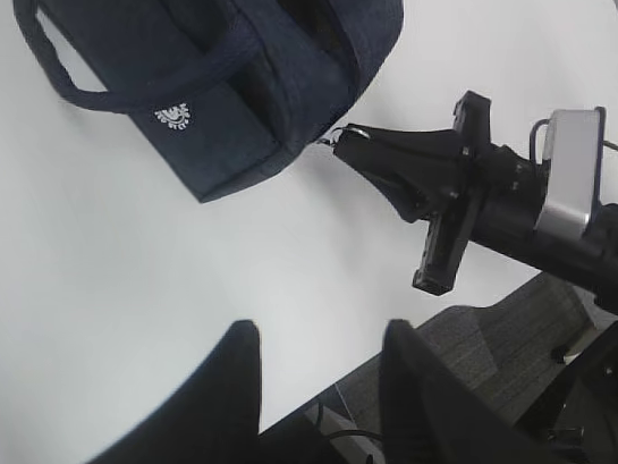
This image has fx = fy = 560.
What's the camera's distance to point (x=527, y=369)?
Approx. 171.3 cm.
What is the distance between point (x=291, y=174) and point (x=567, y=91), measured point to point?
Approx. 38.7 cm.
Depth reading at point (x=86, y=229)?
Approx. 40.5 cm.
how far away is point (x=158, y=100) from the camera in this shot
Approx. 29.0 cm.
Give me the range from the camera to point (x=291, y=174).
Approx. 48.5 cm.
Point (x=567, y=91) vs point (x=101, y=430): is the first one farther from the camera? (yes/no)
Yes.
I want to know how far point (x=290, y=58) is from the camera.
Approx. 29.6 cm.
